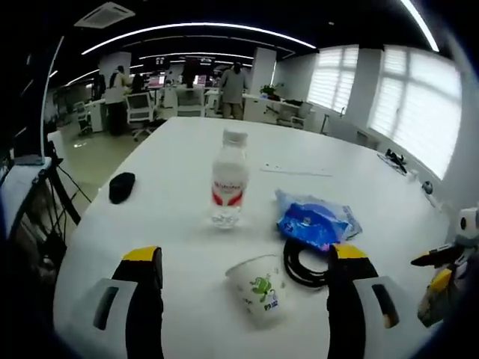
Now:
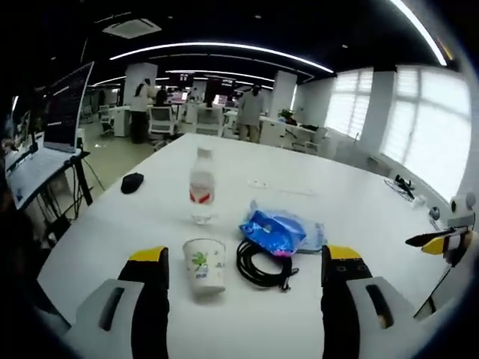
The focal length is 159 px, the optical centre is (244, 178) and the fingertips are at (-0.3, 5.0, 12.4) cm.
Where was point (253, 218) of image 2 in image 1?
[288, 211]
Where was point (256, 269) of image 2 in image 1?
[309, 271]
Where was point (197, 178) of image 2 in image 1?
[223, 174]
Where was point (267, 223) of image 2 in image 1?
[305, 215]
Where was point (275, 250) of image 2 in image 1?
[322, 246]
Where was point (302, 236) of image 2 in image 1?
[345, 225]
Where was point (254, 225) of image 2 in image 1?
[292, 220]
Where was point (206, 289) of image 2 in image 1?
[277, 316]
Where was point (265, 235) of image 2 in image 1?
[307, 230]
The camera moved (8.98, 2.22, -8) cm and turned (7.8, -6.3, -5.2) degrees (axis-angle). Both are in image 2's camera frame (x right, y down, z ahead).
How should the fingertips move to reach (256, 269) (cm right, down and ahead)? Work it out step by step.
Match in image 1: (309, 271)
Lens distortion: too large to triangulate
Depth ≈ 25.7 cm
Right of the camera ≈ 2.1 cm
Down from the camera ≈ 16.8 cm
Offset = (right, down, depth) − fingertips = (2.1, 16.8, 25.7) − (-0.3, 5.0, 12.4) = (2.4, 11.8, 13.3) cm
Would the fingertips close on that exact spot? no
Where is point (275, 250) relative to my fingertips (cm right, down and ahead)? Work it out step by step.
Match in image 1: (322, 246)
Lens distortion: too large to triangulate
Depth ≈ 28.2 cm
Right of the camera ≈ 5.9 cm
Down from the camera ≈ 14.2 cm
Offset = (right, down, depth) − fingertips = (5.9, 14.2, 28.2) − (-0.3, 5.0, 12.4) = (6.2, 9.2, 15.8) cm
Would the fingertips close on that exact spot? no
